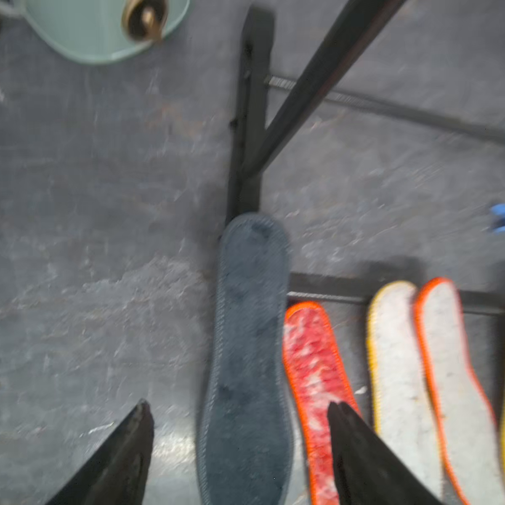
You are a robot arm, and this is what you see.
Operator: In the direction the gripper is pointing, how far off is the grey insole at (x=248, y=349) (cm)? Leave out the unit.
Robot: 10
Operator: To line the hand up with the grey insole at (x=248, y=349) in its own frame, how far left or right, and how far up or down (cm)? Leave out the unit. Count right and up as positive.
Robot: [1, -7]
